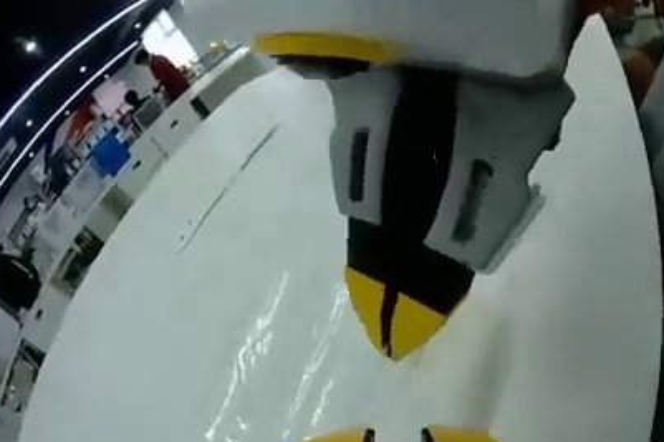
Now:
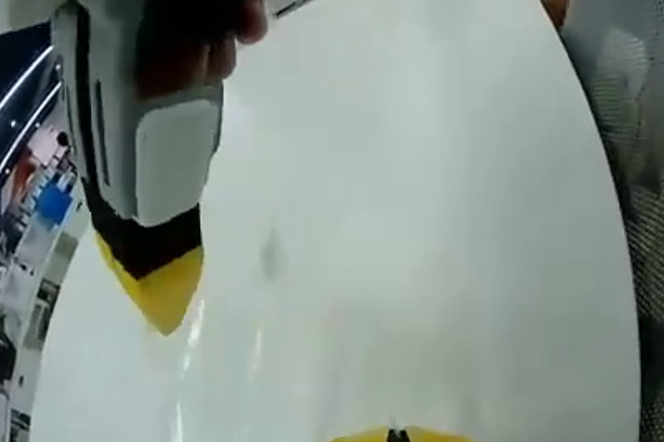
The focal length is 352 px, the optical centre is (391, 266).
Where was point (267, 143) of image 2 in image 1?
hidden
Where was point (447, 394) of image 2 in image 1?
[498, 395]
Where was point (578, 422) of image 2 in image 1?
[598, 435]
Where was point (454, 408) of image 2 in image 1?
[501, 407]
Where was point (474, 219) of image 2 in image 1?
[543, 258]
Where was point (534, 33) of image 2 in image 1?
[615, 107]
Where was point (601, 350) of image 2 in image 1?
[626, 380]
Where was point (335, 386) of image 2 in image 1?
[399, 373]
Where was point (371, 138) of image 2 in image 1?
hidden
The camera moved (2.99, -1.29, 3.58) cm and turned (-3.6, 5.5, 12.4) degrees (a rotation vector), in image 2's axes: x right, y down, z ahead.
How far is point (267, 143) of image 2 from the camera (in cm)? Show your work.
Match in image 1: hidden, so can't triangulate
Depth ≈ 36.1 cm
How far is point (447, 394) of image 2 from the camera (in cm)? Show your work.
Match in image 1: (498, 395)
Lens distortion: too large to triangulate
Depth ≈ 16.3 cm
